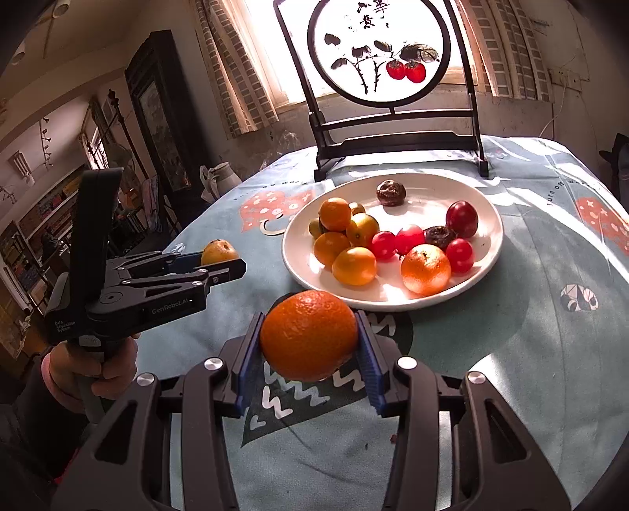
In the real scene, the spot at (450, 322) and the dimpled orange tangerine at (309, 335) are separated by 14 cm, point to point.
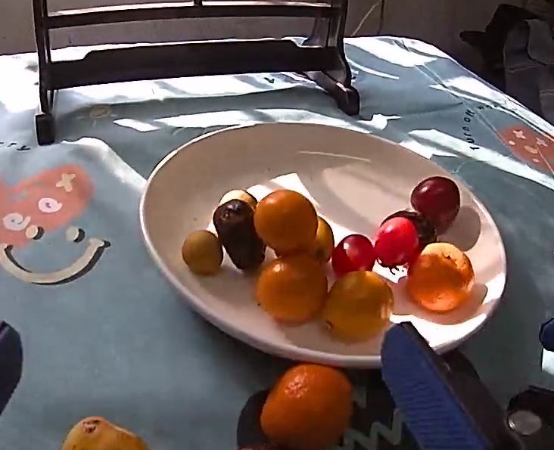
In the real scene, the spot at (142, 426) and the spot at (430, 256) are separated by 19 cm, point to point.
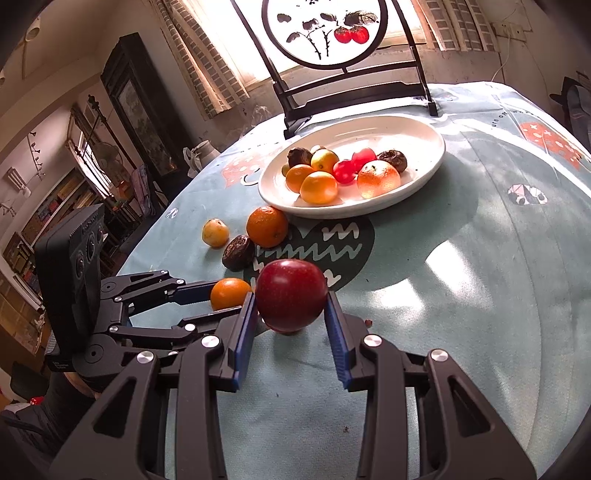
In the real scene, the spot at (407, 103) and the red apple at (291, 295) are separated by 56 cm, point to point.
